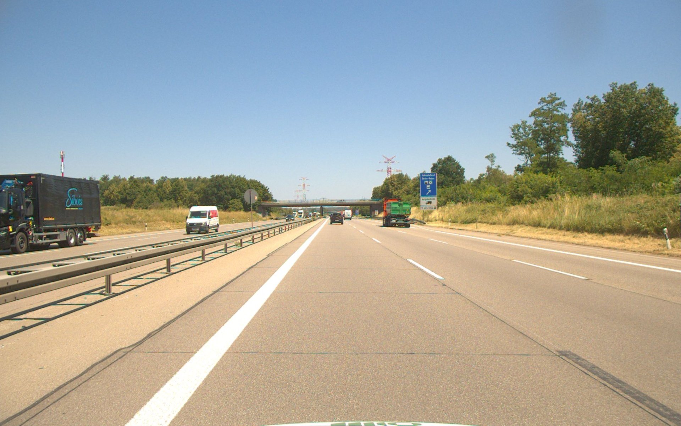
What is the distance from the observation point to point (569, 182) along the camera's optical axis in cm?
5664

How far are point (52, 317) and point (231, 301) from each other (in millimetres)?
2830

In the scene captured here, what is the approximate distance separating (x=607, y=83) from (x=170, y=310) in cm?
7815

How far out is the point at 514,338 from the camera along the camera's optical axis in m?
7.20

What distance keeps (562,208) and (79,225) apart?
111 ft

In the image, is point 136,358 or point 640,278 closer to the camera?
point 136,358

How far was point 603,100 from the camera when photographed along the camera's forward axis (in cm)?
7289

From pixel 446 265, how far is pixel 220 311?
10.2 m

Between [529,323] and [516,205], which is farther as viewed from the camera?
[516,205]

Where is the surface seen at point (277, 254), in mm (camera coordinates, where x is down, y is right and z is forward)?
(1611, -2587, 21762)

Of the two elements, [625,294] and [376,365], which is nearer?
[376,365]

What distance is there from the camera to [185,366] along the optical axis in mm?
5734

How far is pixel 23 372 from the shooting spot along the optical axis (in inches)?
216

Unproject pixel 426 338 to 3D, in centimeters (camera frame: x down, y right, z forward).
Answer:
(152, 100, 711)

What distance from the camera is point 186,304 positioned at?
965cm

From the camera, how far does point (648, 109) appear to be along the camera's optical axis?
6906cm

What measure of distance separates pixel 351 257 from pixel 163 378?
1485 centimetres

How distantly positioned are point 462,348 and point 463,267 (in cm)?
1065

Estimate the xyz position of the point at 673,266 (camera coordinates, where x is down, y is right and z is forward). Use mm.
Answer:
(1740, 10482, 18324)

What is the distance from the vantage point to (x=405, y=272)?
50.1 ft

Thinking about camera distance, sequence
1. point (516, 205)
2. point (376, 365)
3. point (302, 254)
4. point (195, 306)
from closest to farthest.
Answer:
point (376, 365), point (195, 306), point (302, 254), point (516, 205)

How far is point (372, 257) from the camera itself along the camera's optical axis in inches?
810

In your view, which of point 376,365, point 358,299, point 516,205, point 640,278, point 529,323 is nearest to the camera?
point 376,365
